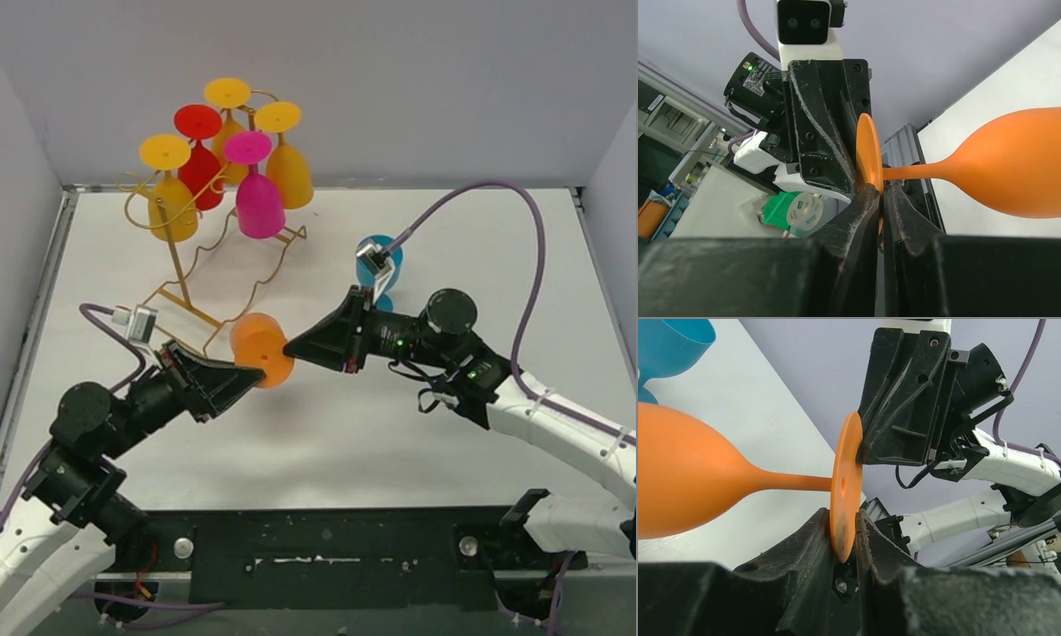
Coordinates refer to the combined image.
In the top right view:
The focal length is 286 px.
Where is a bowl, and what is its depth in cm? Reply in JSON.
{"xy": [1044, 162], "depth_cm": 14.9}
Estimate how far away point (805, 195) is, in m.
0.897
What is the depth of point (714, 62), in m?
0.621
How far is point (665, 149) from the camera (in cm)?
270.3
